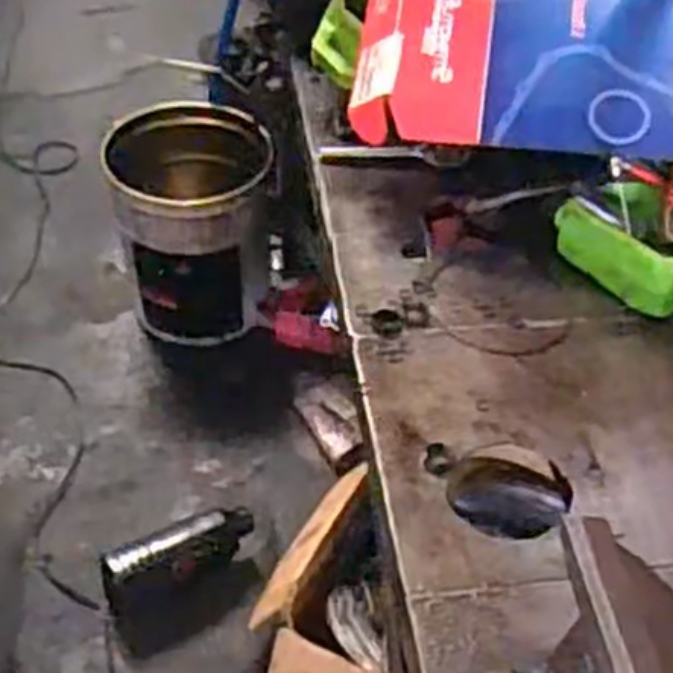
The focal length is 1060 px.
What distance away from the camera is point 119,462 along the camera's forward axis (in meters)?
1.912

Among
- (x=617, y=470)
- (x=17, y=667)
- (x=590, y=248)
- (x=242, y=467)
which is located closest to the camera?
(x=617, y=470)

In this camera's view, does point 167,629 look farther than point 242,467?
No

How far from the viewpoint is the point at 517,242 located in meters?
1.418

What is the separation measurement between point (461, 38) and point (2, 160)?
1421 millimetres

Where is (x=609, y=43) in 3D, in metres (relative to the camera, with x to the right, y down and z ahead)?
(0.356, -0.381, 1.382)

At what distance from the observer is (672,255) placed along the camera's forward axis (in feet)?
4.220

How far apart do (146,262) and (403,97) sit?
822 mm

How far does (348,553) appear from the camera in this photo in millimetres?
1564

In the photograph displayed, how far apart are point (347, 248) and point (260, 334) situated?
2.304 feet

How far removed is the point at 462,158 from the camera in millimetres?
1474

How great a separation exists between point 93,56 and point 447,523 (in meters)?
2.068

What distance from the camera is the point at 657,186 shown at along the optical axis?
51.97 inches

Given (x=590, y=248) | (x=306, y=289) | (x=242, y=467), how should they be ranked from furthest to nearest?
(x=306, y=289)
(x=242, y=467)
(x=590, y=248)

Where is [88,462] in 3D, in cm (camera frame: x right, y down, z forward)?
(-43.5, 22.4, 190.1)

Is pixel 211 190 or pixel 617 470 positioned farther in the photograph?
pixel 211 190

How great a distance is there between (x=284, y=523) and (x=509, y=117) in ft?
2.606

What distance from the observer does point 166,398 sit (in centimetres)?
201.3

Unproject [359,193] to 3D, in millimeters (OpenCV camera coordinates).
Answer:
(33, -196, 1479)

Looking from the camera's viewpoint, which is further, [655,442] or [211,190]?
[211,190]

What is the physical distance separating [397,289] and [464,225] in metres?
0.138

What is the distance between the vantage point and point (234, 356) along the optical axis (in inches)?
80.85

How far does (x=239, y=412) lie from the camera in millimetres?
1993
